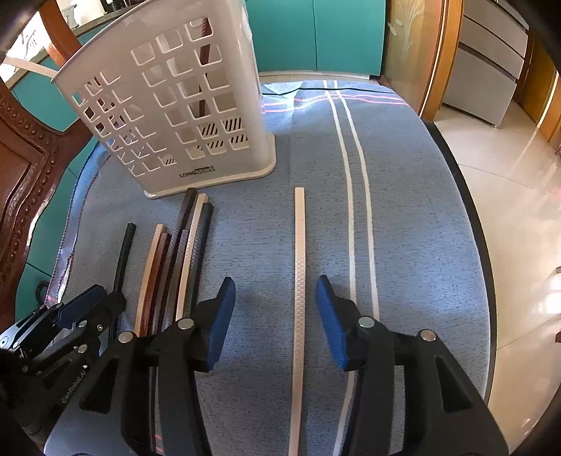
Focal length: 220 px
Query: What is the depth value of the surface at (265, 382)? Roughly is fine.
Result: 0.10m
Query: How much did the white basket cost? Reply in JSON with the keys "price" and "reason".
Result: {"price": null, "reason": "The photo can't show what the basket cost."}
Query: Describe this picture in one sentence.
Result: Black gripper fingers reach over a dark grey surface where several dark and pale sticks lie in a group and one pale stick lies apart, with a white slotted basket behind them.
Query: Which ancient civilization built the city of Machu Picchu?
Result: The Inca built Machu Picchu.
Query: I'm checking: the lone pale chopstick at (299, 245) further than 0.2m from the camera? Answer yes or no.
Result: no
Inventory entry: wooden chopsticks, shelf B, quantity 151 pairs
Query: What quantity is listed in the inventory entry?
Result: 151 pairs
